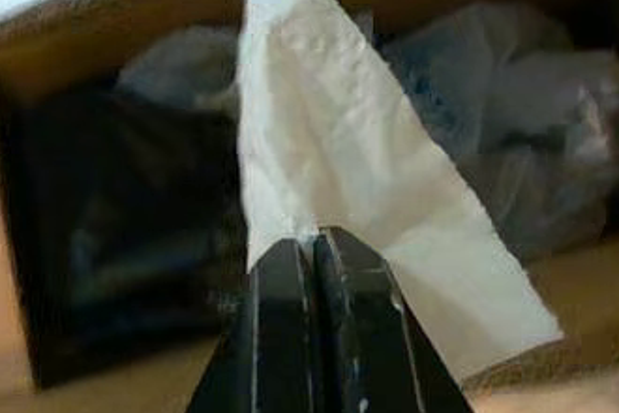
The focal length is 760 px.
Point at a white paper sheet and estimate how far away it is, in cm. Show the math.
Location: (336, 151)
Edges: (249, 235), (419, 121)
Size in pixels = sqrt((419 - 249)^2 + (235 - 121)^2) = 205 px
True size ≈ 3.4 cm
Distance = focal length * true size / size in pixels = 760 * 3.4 / 205 = 12.6 cm
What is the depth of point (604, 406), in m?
0.599
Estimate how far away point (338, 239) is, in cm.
9.7
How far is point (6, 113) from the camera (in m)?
0.403
